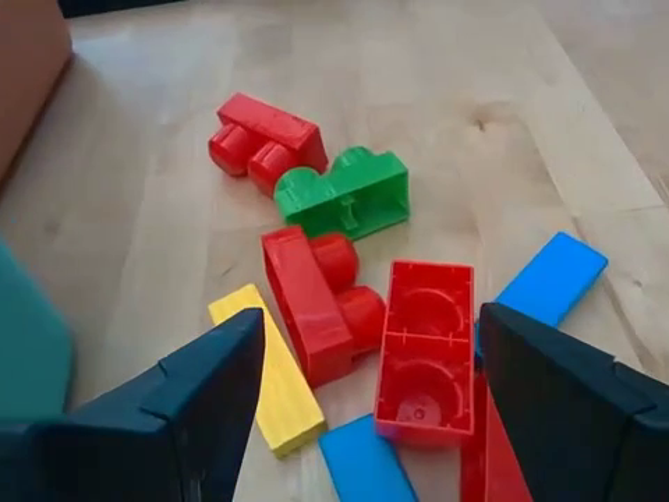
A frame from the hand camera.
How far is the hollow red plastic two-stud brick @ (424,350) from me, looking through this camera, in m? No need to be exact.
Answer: about 0.16 m
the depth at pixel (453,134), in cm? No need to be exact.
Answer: about 27 cm
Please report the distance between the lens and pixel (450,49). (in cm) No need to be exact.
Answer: about 32 cm
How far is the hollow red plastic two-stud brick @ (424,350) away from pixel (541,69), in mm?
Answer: about 234 mm
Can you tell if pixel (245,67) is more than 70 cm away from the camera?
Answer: no
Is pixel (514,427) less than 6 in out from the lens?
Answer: yes
